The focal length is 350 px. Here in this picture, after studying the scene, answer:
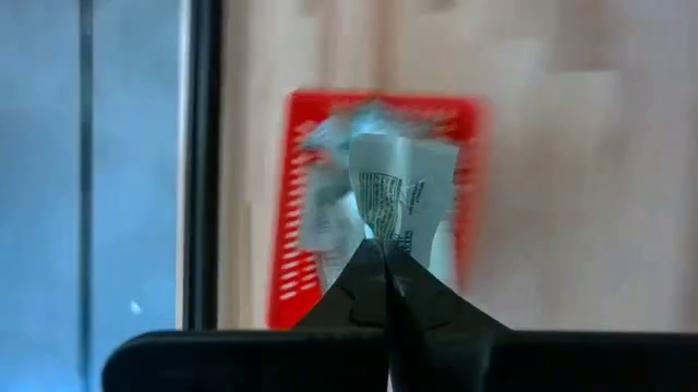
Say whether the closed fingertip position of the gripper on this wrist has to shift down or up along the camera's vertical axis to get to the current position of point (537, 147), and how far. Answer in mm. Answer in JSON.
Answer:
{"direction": "up", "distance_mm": 52}

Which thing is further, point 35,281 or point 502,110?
point 35,281

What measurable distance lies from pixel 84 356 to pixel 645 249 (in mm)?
1604

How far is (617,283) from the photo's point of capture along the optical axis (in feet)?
0.70

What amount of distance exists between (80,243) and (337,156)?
117.8 cm

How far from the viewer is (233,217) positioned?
298 millimetres

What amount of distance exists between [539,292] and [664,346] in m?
0.22

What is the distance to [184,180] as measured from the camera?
0.973 feet

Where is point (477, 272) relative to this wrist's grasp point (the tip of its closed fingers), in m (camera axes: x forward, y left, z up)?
(0.129, -0.075, -0.031)

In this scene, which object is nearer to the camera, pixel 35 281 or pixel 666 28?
pixel 666 28

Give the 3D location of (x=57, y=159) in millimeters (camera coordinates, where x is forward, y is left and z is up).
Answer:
(1025, 864, 117)

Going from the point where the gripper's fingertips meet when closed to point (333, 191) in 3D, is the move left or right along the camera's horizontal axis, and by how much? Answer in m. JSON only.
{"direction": "left", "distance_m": 0.021}

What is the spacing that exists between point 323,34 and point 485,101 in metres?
0.13

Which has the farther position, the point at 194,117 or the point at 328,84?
the point at 194,117

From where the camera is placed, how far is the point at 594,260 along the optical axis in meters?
0.22

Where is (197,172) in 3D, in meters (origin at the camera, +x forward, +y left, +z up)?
(0.295, 0.129, 0.022)

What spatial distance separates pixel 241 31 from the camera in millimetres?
288

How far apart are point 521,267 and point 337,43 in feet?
0.67

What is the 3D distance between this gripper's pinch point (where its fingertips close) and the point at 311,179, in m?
0.12

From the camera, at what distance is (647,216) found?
207mm

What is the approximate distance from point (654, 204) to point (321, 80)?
23.1cm

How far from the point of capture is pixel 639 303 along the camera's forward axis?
0.689 feet

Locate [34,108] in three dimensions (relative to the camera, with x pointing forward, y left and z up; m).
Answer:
(0.948, 0.861, 0.247)

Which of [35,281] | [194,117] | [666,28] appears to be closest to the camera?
[666,28]

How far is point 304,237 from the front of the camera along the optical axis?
0.22m

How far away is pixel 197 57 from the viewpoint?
288 millimetres

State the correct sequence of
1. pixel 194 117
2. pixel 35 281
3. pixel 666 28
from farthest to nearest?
1. pixel 35 281
2. pixel 194 117
3. pixel 666 28
